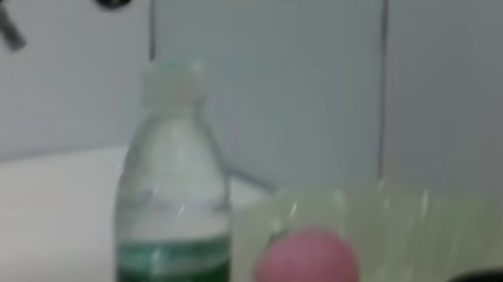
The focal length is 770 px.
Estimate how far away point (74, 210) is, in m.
0.698
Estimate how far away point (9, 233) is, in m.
0.643
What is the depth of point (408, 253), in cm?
55.1
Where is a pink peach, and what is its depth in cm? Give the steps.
Location: (311, 268)
Opposite edges: (264, 252), (358, 278)
Size in pixels = √((358 - 264)² + (278 - 252)²) = 98 px
Real size ≈ 5.9 cm
Distance from the camera = focal length · real size / size in pixels = 770 · 5.9 / 98 = 46.4 cm
